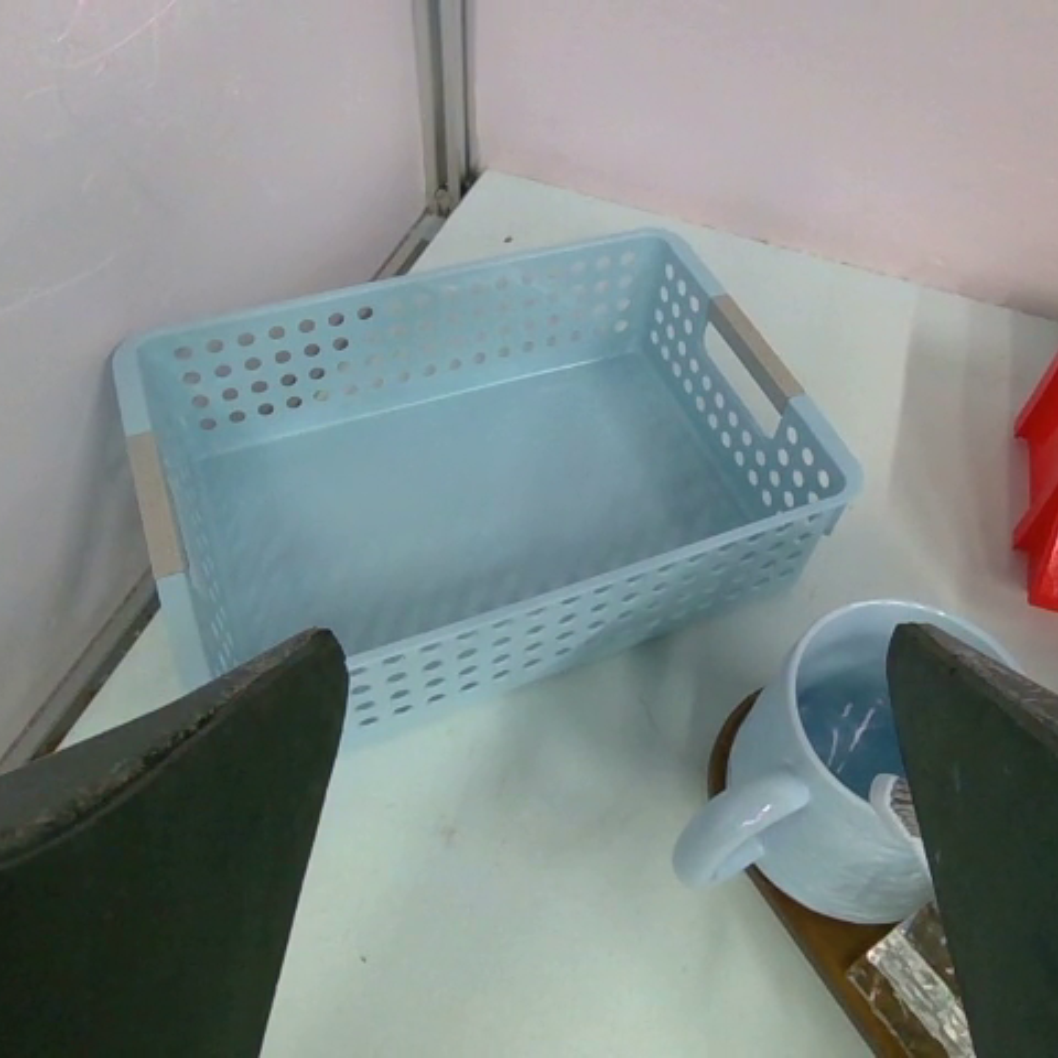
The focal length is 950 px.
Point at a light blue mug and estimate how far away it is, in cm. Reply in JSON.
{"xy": [801, 821], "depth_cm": 32.7}
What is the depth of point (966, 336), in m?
0.639
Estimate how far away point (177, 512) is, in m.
0.401
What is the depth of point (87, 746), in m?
0.097
